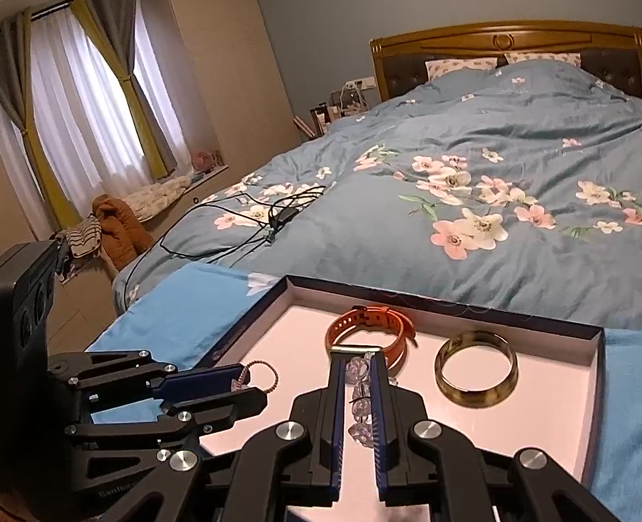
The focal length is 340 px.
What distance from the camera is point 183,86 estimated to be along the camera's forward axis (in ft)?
7.278

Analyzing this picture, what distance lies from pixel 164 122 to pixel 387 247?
2.560 m

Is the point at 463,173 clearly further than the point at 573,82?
No

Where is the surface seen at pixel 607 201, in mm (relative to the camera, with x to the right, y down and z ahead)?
(582, -135, 516)

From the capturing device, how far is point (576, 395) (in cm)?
17.1

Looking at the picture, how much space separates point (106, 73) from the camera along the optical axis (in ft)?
6.241

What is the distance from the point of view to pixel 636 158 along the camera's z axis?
1.913 feet

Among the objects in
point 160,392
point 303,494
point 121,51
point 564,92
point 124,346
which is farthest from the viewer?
point 121,51

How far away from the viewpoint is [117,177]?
2.180m

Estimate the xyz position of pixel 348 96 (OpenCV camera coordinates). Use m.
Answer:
(0.187, -1.252, 2.391)

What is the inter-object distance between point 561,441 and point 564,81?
1.665 m

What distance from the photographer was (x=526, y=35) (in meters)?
1.377

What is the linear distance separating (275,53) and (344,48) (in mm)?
700

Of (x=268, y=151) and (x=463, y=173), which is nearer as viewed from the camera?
(x=463, y=173)

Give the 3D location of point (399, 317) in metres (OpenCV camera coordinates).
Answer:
(0.064, 0.046, 0.272)

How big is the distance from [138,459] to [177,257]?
0.784 m

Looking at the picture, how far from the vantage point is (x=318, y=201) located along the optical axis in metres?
0.663

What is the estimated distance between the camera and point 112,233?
180.9 centimetres

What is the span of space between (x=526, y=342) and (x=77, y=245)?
214.7cm

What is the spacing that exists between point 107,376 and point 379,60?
2433 millimetres

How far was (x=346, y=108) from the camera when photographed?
2400mm

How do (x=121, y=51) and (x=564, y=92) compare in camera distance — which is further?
(x=121, y=51)

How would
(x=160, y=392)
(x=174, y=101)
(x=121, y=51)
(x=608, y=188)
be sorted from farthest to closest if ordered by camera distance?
(x=174, y=101)
(x=121, y=51)
(x=608, y=188)
(x=160, y=392)
